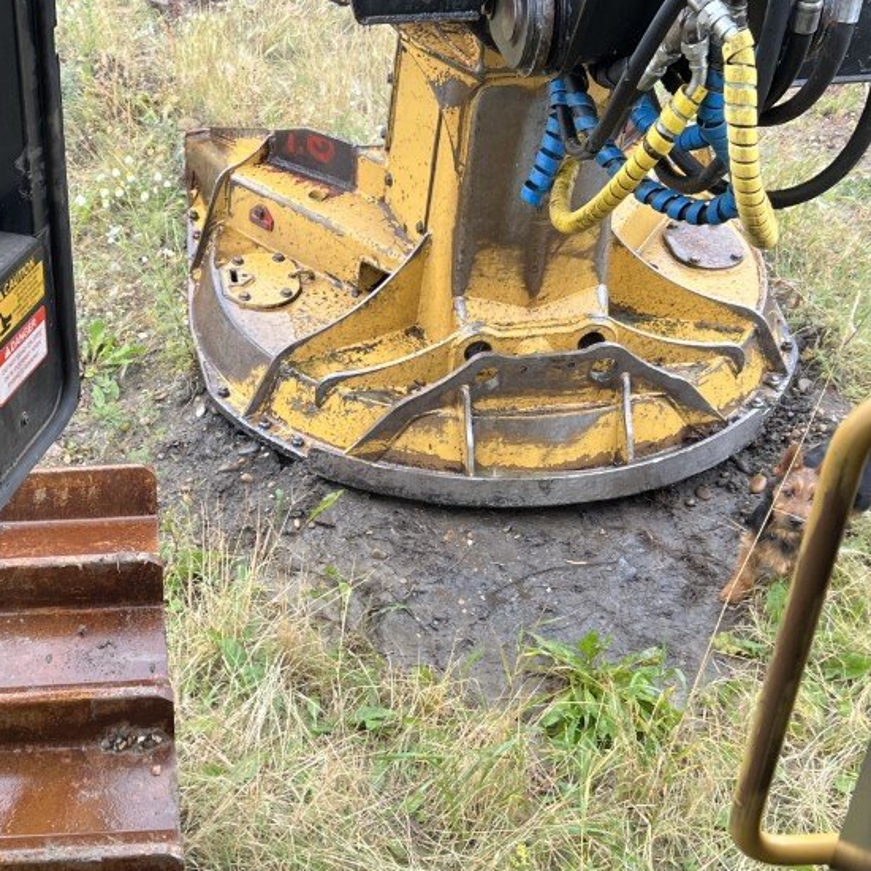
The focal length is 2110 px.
The yellow machine body — how wide is it in reality?
Answer:
About 1.24 meters
From the camera, how far is the blue spiral hose wrap at column 613, row 154?
Answer:
About 3.68 meters
